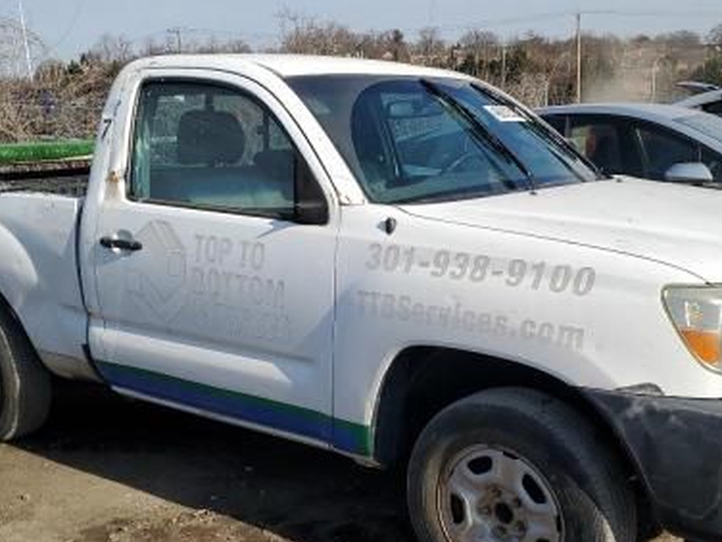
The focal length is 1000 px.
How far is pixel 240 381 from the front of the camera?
3.85 metres

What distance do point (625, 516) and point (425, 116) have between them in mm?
1816

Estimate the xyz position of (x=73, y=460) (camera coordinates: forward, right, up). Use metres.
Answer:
(5.01, -1.44, -0.95)

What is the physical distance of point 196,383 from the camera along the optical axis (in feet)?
13.2

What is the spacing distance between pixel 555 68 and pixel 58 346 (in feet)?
67.9

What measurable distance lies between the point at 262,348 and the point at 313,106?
923 mm

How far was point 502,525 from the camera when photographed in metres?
3.25

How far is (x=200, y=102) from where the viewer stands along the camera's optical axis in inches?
163

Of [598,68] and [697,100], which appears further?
[598,68]

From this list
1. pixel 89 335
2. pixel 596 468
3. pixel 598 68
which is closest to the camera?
pixel 596 468

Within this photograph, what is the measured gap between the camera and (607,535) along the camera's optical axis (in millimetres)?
2986

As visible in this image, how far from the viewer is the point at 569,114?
712cm

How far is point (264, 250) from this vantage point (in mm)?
3691

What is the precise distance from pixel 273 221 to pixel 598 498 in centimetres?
153

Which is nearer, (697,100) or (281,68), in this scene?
(281,68)

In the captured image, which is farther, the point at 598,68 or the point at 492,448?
the point at 598,68

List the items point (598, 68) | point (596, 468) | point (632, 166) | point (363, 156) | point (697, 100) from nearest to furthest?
point (596, 468) → point (363, 156) → point (632, 166) → point (697, 100) → point (598, 68)

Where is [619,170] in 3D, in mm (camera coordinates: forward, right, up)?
(6858, 1772, 689)

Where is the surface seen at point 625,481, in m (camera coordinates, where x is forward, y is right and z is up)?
(3.08, 0.83, -0.66)

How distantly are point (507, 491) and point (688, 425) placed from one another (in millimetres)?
675

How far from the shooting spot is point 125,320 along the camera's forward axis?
428cm

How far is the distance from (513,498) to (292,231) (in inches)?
48.3

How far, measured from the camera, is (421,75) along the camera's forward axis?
14.2ft
